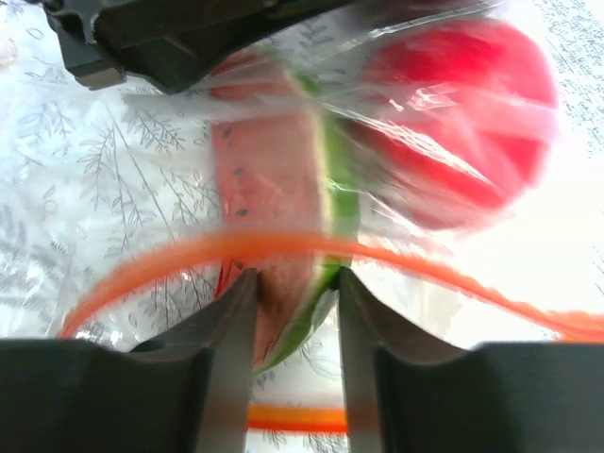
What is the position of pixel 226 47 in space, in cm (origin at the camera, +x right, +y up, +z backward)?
(-2.7, 6.6, -13.3)

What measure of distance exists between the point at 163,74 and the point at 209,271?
8.7cm

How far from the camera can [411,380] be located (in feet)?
0.155

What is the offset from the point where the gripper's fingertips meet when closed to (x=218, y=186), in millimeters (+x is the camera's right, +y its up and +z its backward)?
(-38, 40, -27)

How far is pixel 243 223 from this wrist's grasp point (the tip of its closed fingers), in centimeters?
3.8

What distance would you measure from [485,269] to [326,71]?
0.429ft

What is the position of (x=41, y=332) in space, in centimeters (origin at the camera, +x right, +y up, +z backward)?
(-11.8, -4.6, -16.5)

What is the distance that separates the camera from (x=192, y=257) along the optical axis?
0.572 ft

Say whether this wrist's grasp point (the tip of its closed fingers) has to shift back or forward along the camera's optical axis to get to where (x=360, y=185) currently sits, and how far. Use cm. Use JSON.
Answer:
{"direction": "forward", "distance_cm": 2.5}

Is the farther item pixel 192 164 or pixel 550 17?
pixel 550 17

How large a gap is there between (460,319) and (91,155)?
199mm

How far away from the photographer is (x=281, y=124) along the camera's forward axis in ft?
0.526

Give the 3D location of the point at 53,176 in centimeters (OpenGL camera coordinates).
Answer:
(-11.3, 2.5, -16.6)

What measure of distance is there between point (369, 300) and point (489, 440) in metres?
0.071

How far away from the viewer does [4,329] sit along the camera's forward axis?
163mm

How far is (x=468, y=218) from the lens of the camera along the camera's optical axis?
0.596 ft

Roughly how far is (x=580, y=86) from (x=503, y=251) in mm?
104

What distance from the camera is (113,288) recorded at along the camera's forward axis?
6.68 inches

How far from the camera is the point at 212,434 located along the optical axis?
0.072 meters

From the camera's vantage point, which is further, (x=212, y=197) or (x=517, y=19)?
(x=517, y=19)

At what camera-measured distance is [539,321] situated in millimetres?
200

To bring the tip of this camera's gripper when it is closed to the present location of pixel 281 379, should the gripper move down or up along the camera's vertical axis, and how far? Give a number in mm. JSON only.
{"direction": "down", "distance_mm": 54}

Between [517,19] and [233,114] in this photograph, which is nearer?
[233,114]

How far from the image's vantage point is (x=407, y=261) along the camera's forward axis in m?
0.187

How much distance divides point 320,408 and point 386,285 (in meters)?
0.069
